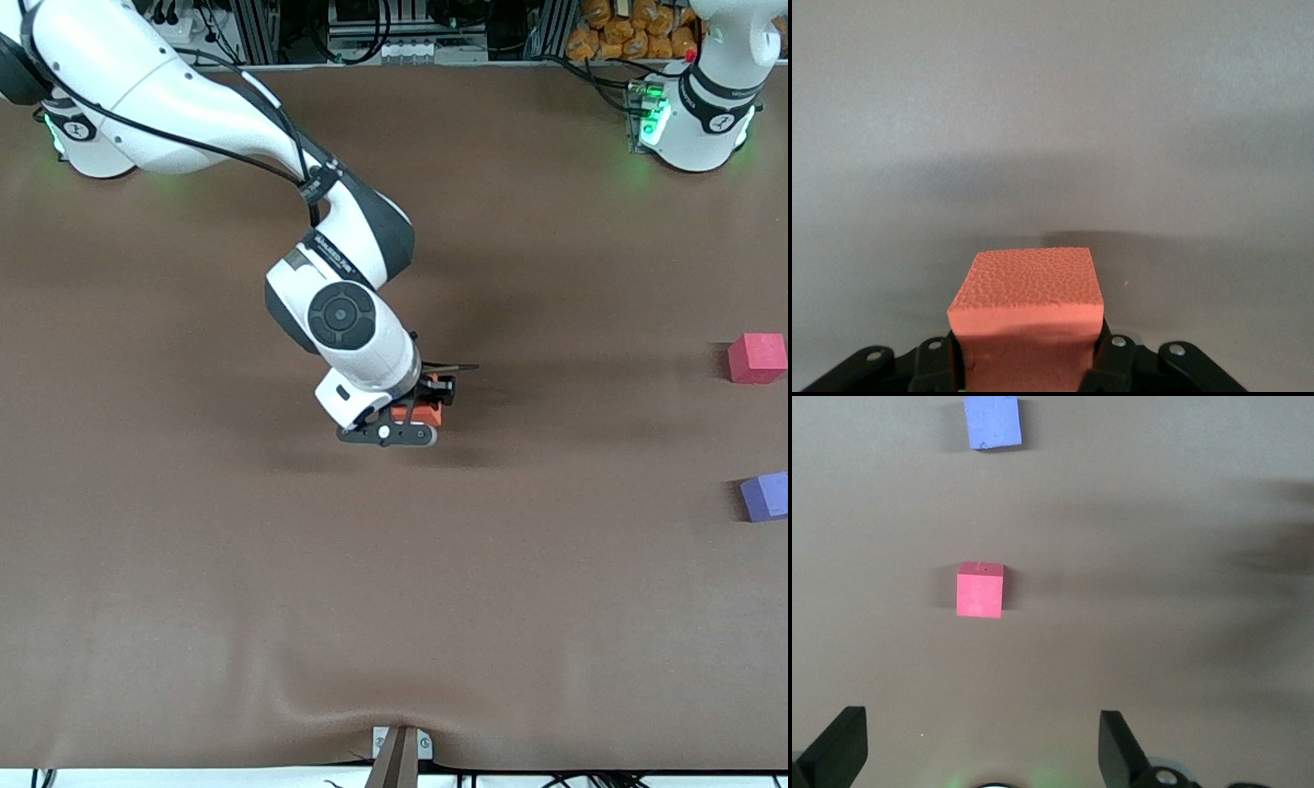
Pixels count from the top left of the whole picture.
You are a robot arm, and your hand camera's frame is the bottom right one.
1. Give the horizontal offset in the image from the fingertips to the pink cube at pixel (980, 590).
Something like 0.026 m left.
2. Along the viewing direction, how far away is the pink cube at pixel (980, 590)?
That's 0.522 m.
3. What's the image-vertical offset of the pink cube at pixel (980, 590) from the gripper's line in the wrist camera?
Go 0.021 m up.
